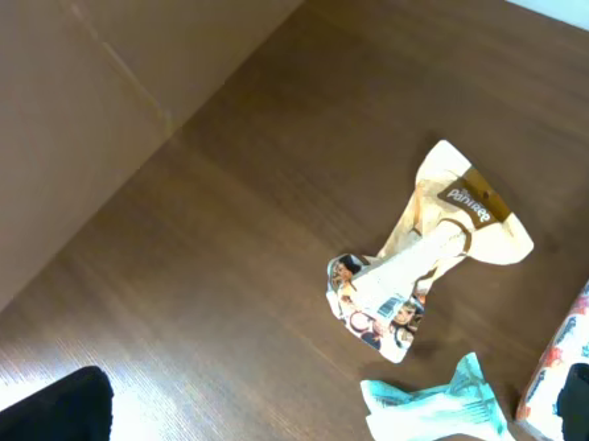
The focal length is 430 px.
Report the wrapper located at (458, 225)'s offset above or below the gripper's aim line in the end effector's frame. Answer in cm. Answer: Shift 10.5 cm down.
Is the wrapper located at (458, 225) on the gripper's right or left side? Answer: Confirmed: right.
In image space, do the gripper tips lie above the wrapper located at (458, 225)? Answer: No.
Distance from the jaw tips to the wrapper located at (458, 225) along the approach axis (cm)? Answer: Around 32.1 cm forward.
